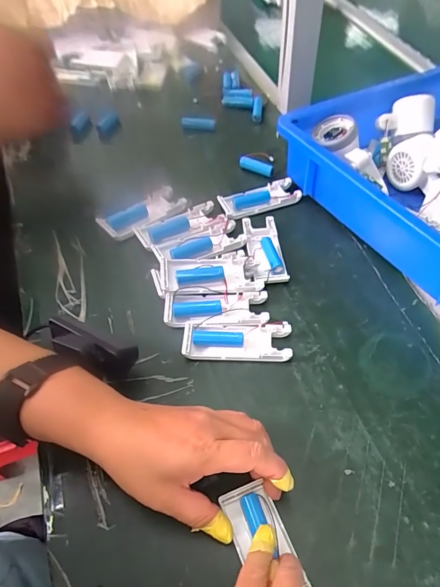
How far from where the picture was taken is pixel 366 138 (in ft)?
1.86

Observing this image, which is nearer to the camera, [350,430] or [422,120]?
[350,430]

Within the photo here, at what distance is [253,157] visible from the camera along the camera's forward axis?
0.57 m

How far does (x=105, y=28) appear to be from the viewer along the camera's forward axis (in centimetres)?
83.1

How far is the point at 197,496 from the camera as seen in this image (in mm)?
242

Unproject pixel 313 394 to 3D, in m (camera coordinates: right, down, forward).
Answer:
(0.089, 0.097, 0.326)

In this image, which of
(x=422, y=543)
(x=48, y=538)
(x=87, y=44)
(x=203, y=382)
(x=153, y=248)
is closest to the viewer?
(x=422, y=543)

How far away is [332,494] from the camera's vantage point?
0.26 m

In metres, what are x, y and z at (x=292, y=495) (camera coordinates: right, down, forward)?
(0.058, 0.164, 0.265)

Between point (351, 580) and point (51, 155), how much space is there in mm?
649

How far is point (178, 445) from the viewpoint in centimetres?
23.5

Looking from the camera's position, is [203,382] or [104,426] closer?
[104,426]

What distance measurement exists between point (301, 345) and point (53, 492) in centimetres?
25.3

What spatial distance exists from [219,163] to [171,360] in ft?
1.12

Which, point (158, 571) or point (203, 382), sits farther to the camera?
point (203, 382)

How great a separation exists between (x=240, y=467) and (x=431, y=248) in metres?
0.28

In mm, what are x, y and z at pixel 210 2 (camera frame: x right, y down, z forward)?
(-3, -513, 825)

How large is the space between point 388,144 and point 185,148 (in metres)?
0.30

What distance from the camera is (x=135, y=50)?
758mm

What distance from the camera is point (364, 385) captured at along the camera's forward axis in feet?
1.07

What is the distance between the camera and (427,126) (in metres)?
0.53

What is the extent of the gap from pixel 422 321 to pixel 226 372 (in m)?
0.22

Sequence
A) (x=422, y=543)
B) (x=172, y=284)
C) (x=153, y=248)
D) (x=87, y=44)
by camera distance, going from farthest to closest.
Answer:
(x=87, y=44)
(x=153, y=248)
(x=172, y=284)
(x=422, y=543)
